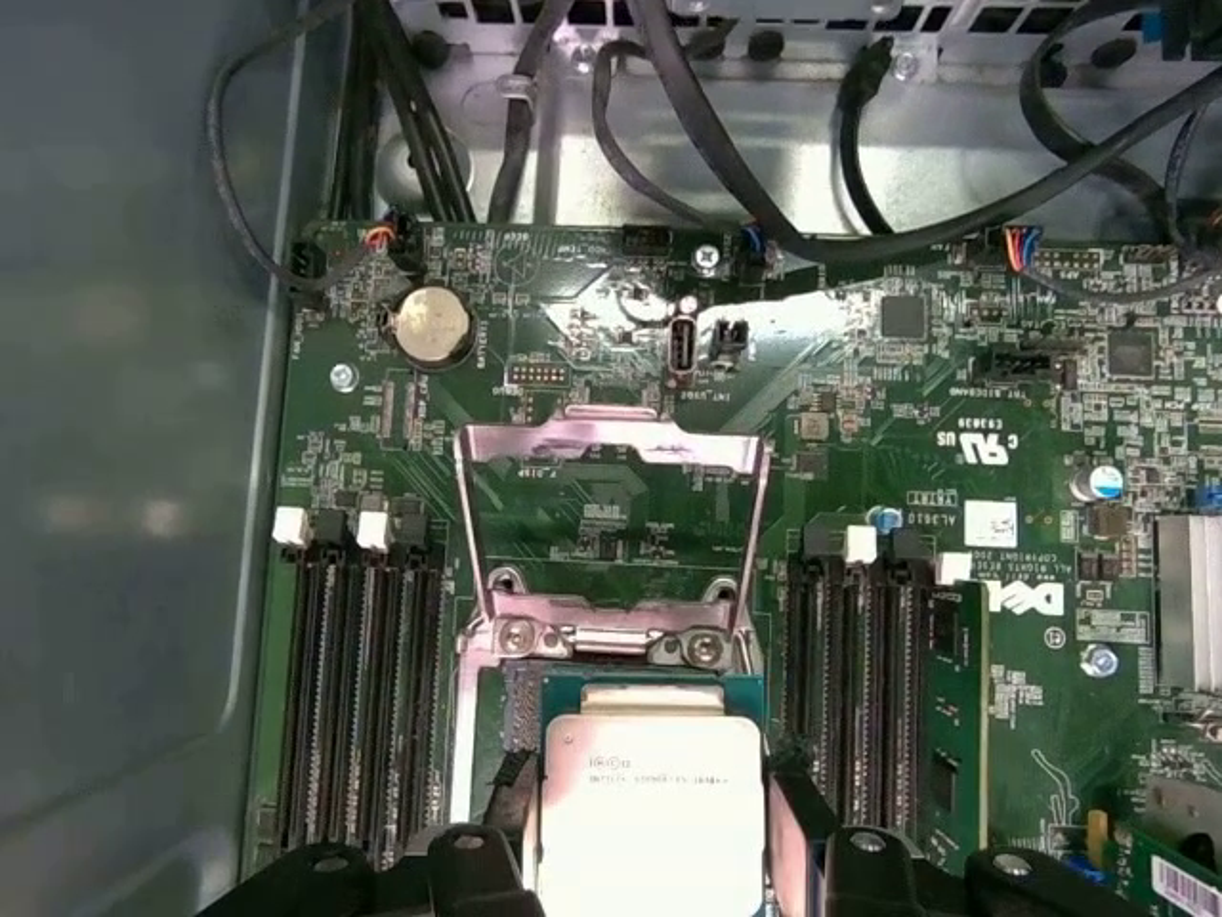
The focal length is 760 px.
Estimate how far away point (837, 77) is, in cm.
21.9
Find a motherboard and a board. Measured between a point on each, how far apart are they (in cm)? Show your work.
Motherboard: pixel (982, 472), depth ≈ 19.3 cm
Board: pixel (930, 390), depth ≈ 19.6 cm
Gap across the image ≈ 2.5 cm
Depth gap = 19.6 - 19.3 = 0.3 cm
Total distance = sqrt(gap across the image^2 + depth gap^2) = sqrt(2.5^2 + 0.3^2) = 2.5 cm
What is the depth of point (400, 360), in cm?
20.3
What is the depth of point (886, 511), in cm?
18.5
